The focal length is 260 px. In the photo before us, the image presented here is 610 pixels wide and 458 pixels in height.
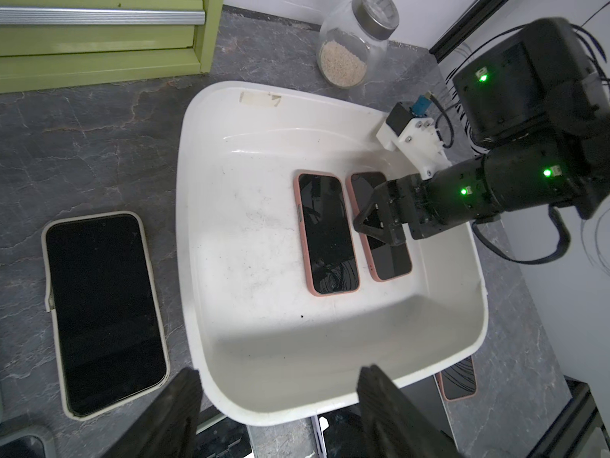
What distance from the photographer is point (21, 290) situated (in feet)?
0.60

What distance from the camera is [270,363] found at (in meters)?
0.26

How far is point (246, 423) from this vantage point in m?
0.17

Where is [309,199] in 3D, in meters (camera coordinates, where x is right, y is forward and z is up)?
(0.003, 0.330, 0.035)

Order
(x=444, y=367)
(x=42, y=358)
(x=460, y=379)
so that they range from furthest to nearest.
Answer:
(x=460, y=379)
(x=444, y=367)
(x=42, y=358)

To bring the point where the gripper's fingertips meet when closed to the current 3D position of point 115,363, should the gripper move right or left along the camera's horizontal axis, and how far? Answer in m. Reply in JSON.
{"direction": "left", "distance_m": 0.146}

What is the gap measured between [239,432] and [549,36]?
1.215ft

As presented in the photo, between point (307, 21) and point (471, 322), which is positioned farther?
point (307, 21)

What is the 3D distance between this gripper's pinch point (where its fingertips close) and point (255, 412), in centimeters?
10.9

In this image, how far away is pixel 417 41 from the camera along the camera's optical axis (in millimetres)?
623

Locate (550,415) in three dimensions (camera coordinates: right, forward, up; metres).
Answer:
(0.417, 0.482, -0.300)

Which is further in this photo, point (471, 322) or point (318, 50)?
point (318, 50)

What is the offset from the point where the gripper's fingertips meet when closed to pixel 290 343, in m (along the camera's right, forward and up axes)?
(-0.007, 0.185, -0.066)

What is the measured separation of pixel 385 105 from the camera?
19.12 inches

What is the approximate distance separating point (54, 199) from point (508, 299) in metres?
0.69

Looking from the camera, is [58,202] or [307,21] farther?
[307,21]

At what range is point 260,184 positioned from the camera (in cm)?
31.1

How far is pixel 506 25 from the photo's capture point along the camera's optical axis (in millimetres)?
575

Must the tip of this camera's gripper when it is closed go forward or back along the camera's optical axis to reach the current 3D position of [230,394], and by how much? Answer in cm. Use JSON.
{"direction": "forward", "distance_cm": 8.6}

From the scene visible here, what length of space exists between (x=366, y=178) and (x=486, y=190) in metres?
0.16

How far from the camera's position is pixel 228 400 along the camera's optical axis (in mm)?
169

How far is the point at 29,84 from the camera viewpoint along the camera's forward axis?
0.21 m

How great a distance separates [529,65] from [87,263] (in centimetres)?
37.1

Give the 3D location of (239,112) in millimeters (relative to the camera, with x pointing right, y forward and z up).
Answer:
(-69, 261, 114)

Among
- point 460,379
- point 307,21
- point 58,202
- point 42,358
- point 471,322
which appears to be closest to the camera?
point 42,358

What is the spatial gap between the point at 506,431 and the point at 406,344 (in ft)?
0.85

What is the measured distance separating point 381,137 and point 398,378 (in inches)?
9.97
